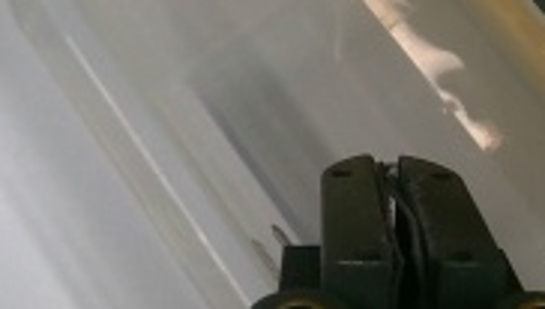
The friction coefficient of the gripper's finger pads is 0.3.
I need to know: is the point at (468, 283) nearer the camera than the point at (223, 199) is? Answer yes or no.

Yes

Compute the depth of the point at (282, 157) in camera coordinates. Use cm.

~21.7 cm

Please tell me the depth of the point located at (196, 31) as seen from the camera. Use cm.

~23.0 cm

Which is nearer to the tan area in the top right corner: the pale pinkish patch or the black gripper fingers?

The pale pinkish patch is nearer to the tan area.

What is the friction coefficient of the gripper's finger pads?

It is 0.3.

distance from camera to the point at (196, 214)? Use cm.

~21.4 cm

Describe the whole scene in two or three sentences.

A black two-fingered gripper reaches in from the bottom of the view, in front of a smooth, greyish surface with blurry diagonal lines and edges. An irregular pale pinkish patch runs along a diagonal line at the upper right, and the top right corner is tan.

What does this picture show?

It shows a close-up of dark gripper jaws in front of a smooth grey surface crossed by slanting lines.

